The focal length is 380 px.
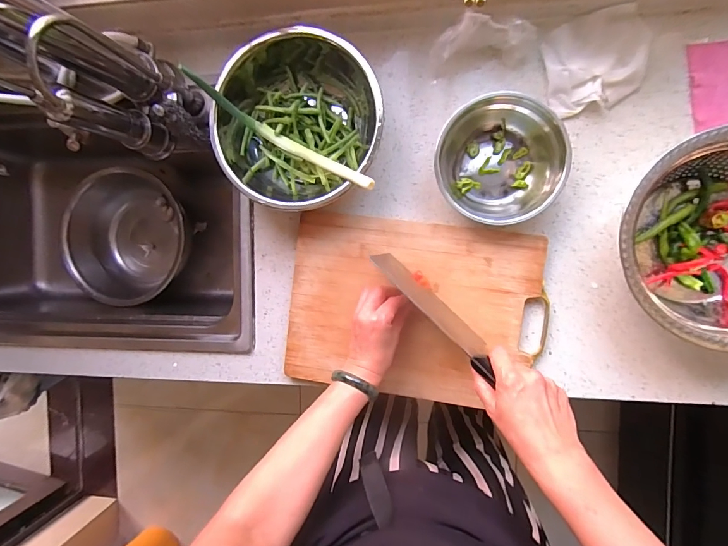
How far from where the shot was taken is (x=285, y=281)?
590 millimetres

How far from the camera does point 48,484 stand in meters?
1.480

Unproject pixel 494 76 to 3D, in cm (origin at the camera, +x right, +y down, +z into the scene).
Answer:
(18.8, -28.4, 54.3)

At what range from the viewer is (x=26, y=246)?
851mm

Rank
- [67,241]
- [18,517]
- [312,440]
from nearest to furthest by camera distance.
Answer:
[312,440] → [67,241] → [18,517]

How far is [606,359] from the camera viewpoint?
0.536 metres

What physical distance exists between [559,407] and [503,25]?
47.8 centimetres

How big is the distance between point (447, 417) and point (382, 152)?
23.61 inches

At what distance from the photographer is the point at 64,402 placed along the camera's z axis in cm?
153.7

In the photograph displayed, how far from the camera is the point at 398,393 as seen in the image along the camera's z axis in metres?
0.546

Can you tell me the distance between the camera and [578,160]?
0.529 m

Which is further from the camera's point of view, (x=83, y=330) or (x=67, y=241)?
(x=67, y=241)

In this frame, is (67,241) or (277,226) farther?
(67,241)

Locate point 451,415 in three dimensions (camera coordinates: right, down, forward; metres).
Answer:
(0.196, 0.320, 0.844)

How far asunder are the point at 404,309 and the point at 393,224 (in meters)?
0.127

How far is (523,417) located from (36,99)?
0.637m

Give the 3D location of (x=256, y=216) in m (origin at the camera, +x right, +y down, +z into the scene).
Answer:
(-0.169, -0.089, 0.593)

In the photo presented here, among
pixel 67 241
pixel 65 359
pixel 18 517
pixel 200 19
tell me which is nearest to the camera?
pixel 200 19

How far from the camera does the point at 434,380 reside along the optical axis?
55.4cm

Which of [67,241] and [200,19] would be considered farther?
[67,241]

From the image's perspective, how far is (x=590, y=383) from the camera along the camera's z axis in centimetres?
53.9

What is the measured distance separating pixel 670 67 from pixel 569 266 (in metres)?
0.289

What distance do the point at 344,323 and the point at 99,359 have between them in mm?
422
